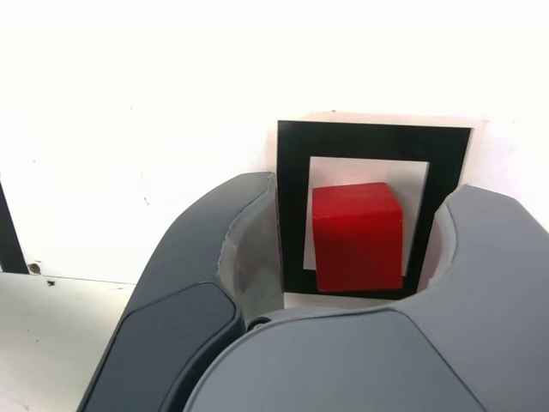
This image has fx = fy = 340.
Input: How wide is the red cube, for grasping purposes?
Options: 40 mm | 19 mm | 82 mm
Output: 40 mm
